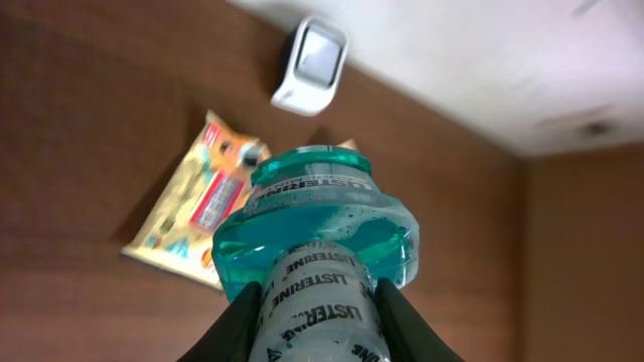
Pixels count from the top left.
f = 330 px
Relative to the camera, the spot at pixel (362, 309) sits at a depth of 7.9 centimetres.
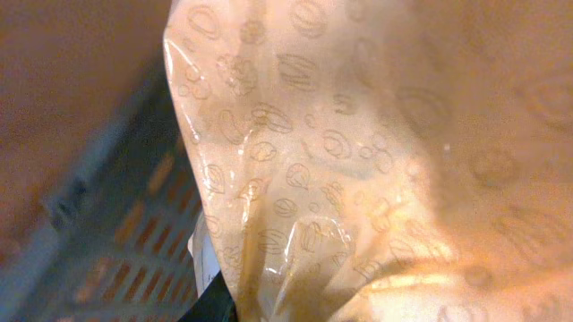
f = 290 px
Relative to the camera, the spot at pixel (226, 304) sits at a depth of 6.3 centimetres.
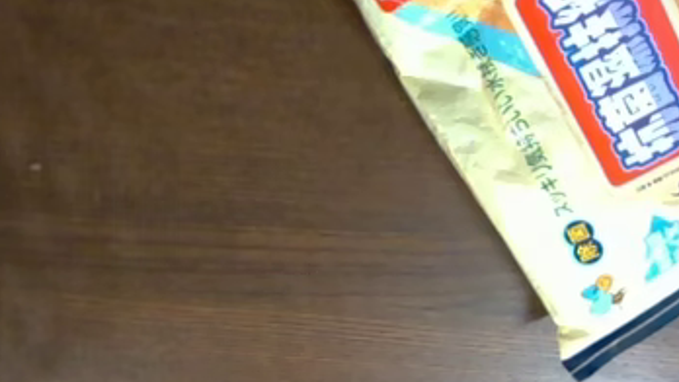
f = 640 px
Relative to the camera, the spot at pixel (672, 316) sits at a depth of 27.6 centimetres.
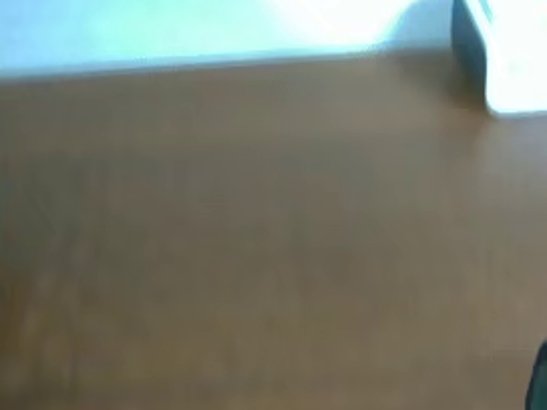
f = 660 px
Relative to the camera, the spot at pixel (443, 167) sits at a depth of 49.3 centimetres.
